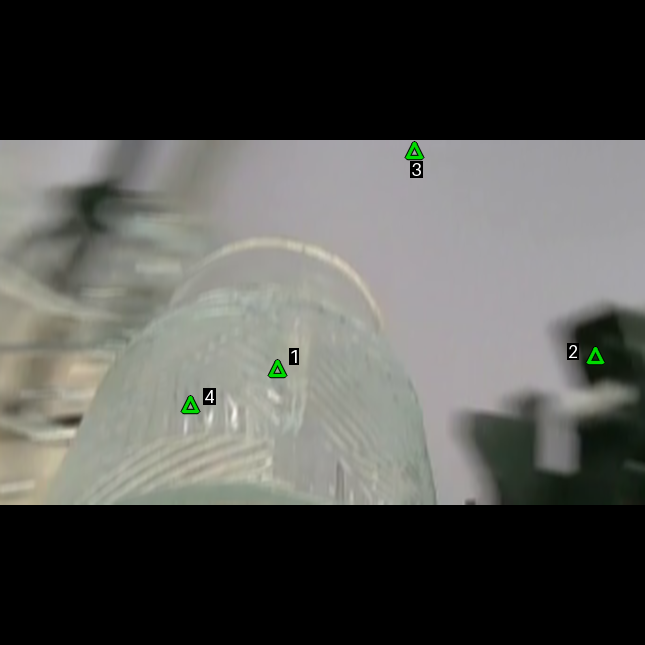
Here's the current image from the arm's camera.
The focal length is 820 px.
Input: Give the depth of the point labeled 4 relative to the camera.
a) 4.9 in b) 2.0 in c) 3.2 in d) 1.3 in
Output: a)
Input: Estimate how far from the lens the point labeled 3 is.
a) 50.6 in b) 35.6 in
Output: b)
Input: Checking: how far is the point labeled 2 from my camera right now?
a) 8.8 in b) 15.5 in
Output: b)
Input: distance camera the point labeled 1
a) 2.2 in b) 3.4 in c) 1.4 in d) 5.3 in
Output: d)
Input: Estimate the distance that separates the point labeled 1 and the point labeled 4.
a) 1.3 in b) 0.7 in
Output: b)
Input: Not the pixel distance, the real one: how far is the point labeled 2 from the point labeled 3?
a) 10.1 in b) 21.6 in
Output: b)
